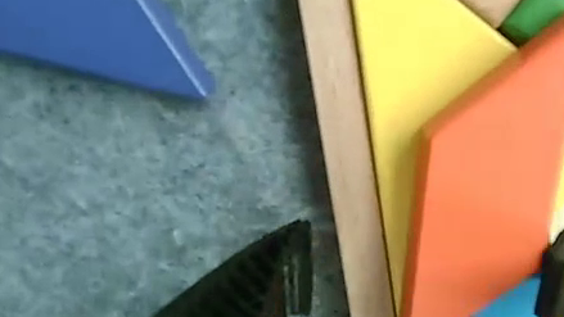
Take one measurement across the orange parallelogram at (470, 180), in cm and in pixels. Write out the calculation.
True size ≈ 2.8 cm
Edges: (418, 170), (555, 198)
Apparent size = sqrt((555 - 418)^2 + (198 - 170)^2) = 140 px
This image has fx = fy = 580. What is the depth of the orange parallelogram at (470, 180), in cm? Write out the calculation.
Distance = focal length * true size / apparent size = 580 * 2.8 / 140 = 11.6 cm
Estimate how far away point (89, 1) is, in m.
0.10
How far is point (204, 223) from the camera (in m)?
0.12
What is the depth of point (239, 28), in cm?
11.3
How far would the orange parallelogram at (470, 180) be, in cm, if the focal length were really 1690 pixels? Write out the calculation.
Distance = focal length * true size / apparent size = 1690 * 2.8 / 140 = 33.8 cm
